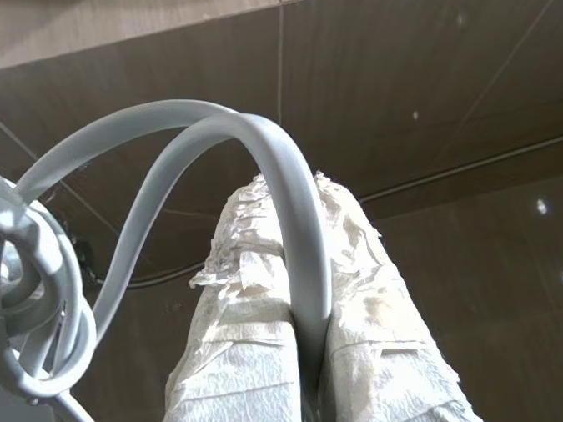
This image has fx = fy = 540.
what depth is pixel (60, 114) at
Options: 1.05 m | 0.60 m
0.60 m
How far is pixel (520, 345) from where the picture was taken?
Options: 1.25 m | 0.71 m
1.25 m
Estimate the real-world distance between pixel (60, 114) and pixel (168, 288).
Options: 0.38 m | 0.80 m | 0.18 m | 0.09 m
0.80 m
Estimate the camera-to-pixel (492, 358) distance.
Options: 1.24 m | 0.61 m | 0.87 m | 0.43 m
1.24 m
